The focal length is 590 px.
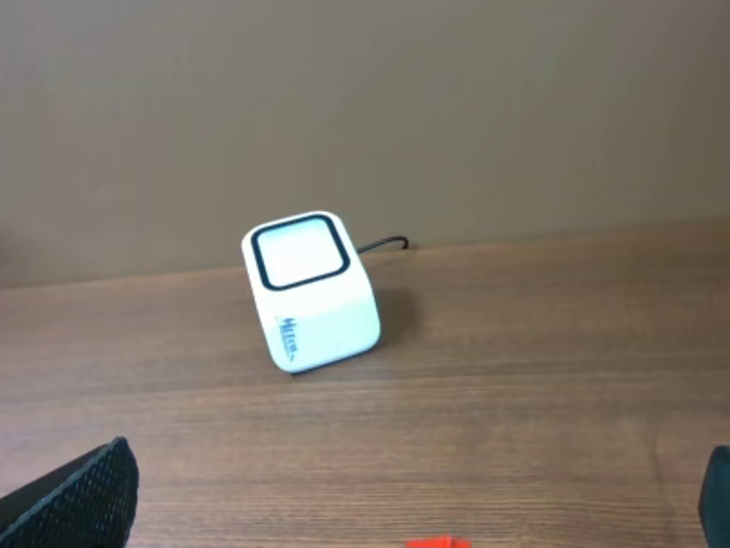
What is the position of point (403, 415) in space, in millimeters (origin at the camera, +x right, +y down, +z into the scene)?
(27, 95, 397)

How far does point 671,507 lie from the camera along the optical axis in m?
0.288

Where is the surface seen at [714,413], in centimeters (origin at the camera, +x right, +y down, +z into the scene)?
(21.2, 8.5, 33.7)

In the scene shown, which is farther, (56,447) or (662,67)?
(662,67)

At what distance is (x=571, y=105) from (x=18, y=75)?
56.8cm

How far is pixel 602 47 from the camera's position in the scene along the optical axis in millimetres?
512

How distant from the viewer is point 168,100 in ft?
2.027

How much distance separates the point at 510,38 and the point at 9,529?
0.545 metres

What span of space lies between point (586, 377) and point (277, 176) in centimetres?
38.8

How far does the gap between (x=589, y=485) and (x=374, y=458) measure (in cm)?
12.8

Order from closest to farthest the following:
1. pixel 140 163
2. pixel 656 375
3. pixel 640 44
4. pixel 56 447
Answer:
pixel 656 375 → pixel 56 447 → pixel 640 44 → pixel 140 163

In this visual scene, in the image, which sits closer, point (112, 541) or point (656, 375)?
point (112, 541)

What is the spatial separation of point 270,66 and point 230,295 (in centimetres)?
23.5

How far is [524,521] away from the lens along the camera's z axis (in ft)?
0.990

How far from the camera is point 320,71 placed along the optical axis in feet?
1.883

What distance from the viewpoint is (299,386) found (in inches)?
17.85

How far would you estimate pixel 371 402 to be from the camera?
0.416 meters

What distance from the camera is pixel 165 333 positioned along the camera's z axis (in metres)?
0.575

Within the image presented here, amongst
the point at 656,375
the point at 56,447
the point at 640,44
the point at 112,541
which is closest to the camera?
the point at 112,541

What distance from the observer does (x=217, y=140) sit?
630mm

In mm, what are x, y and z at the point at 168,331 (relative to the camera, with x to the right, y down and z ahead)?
(-184, 55, 578)

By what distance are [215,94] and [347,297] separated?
0.285 metres
